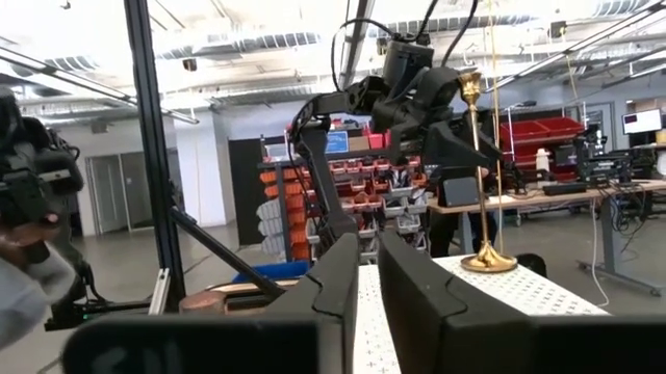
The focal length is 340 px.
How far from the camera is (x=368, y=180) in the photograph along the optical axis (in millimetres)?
2442

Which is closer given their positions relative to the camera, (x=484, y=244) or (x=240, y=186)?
(x=484, y=244)

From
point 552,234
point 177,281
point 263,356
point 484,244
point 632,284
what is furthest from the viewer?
point 552,234

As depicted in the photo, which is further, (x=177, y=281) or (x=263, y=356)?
(x=177, y=281)

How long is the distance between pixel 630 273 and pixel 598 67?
347.9 centimetres

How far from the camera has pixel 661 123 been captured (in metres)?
4.087

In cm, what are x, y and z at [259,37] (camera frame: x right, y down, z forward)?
(-81.3, -167.2, 368.6)

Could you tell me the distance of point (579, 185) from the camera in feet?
8.061

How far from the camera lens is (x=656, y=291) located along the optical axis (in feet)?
7.604

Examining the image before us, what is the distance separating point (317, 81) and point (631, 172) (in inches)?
146.64

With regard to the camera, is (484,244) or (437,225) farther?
(437,225)

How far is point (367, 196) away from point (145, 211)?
154.72 inches

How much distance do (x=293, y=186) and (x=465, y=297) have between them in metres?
2.747

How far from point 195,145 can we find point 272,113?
4.096 ft

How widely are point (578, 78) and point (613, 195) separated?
10.827 feet

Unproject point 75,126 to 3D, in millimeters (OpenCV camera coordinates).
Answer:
(-3781, -928, 4871)

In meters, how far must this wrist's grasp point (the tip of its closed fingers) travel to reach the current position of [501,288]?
0.310

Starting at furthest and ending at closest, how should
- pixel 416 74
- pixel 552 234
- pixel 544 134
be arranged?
pixel 544 134 → pixel 552 234 → pixel 416 74

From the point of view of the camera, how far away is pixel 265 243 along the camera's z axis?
9.806ft

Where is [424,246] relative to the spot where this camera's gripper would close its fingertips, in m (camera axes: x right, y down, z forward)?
(0.648, 0.399, 2.330)

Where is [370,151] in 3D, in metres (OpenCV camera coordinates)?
(0.264, -0.269, 2.365)

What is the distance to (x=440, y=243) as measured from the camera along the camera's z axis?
2.848m

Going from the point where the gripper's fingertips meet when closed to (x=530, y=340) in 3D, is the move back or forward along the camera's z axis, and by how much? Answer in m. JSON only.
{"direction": "back", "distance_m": 0.073}

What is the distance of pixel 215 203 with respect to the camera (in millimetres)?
5013

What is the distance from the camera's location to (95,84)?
4.090 meters

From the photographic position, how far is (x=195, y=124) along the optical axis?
16.515 ft

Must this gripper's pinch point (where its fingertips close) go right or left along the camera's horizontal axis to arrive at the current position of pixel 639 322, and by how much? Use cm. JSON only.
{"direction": "right", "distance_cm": 2.0}
